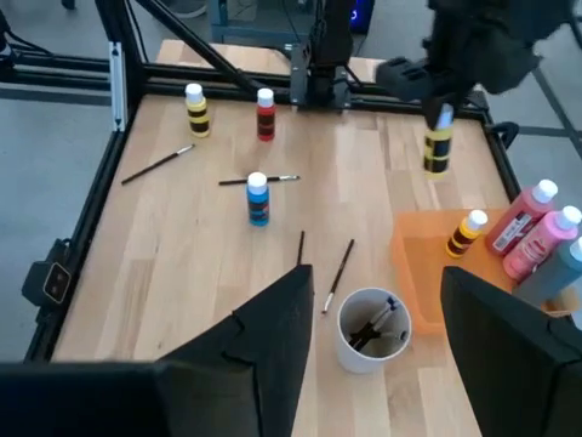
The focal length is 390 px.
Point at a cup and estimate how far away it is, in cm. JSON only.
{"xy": [364, 304], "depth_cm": 48.6}
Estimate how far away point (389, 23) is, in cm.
276.5
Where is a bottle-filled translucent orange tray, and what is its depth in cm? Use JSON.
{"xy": [423, 228], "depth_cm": 66.4}
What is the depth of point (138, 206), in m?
0.630
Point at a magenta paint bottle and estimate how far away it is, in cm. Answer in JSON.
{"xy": [555, 230], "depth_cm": 55.2}
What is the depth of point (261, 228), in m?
0.641
